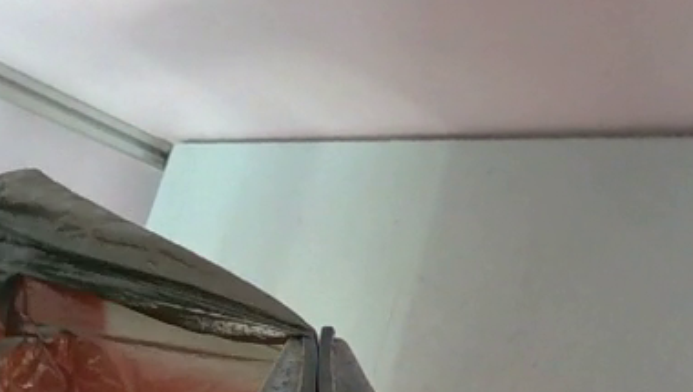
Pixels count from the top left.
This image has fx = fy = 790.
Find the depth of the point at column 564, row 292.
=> approx. 51.5 cm
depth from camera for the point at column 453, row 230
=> approx. 59.9 cm
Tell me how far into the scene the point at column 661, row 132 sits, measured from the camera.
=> approx. 50.9 cm
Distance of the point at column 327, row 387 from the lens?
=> approx. 11.1 cm
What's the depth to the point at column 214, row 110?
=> approx. 77.6 cm
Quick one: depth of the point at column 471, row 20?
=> approx. 45.3 cm
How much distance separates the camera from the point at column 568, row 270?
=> approx. 51.8 cm
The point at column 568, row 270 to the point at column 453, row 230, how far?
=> approx. 10.6 cm
